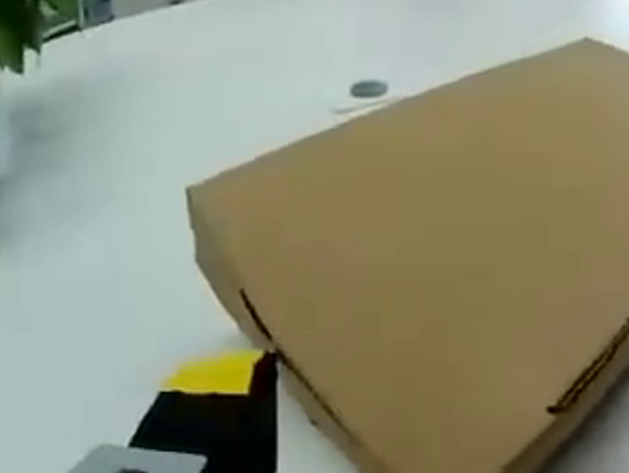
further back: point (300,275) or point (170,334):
Point (170,334)
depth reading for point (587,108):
7.3 inches
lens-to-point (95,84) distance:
22.0 inches
